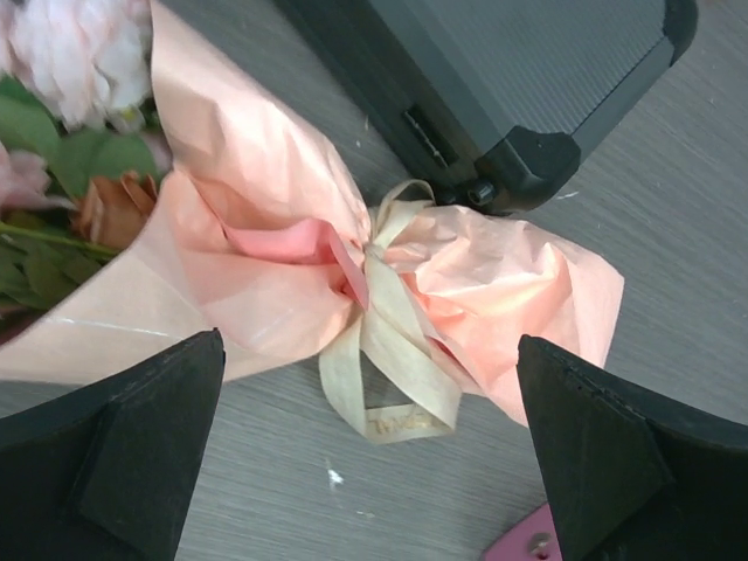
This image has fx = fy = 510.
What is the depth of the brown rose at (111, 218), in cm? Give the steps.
Actual size ≈ 3.2 cm
Edge pixels: (105, 246), (123, 175)
Size in the image = √((123 − 105)² + (246 − 175)²) = 73 px
Depth = focal length × actual size / size in the image = 510 × 3.2 / 73 = 22.4 cm
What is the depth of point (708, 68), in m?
0.51
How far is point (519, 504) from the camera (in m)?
0.40
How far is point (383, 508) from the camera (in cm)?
35.1
